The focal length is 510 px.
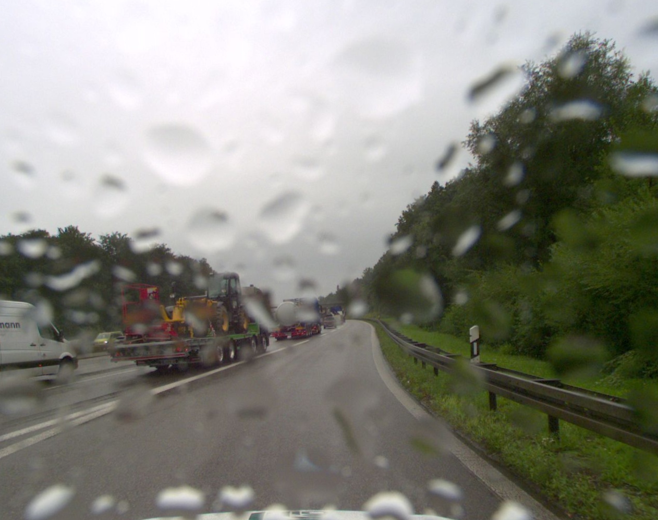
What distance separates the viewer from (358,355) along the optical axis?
20.3 meters

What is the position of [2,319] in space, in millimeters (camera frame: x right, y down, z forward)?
(-9292, 1656, 13435)

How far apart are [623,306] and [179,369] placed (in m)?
11.9

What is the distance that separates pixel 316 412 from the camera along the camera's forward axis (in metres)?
7.98

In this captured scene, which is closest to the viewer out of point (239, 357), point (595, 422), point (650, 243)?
point (595, 422)

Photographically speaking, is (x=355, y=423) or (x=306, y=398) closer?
(x=355, y=423)

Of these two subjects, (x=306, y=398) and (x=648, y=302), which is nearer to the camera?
(x=306, y=398)

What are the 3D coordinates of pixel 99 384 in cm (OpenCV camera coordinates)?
(-611, 325, 1260)

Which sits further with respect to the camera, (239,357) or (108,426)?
(239,357)

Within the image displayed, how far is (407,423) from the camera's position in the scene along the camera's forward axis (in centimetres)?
718

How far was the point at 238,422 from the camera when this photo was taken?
7016 millimetres

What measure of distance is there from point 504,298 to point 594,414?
18902 millimetres

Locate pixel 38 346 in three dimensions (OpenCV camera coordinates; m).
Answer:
(-8.98, 2.61, 14.63)

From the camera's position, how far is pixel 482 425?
20.6ft

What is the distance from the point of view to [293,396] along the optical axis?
9649 millimetres

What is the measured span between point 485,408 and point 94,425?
19.1 ft

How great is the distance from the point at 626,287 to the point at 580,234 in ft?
10.3

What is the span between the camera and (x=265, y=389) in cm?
1061

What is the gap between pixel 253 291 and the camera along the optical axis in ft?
76.5

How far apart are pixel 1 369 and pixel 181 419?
8987 mm

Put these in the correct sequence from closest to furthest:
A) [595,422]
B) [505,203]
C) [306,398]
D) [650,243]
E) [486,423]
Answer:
[595,422], [486,423], [306,398], [650,243], [505,203]

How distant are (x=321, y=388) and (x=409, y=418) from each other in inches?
148

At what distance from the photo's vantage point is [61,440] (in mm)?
5975
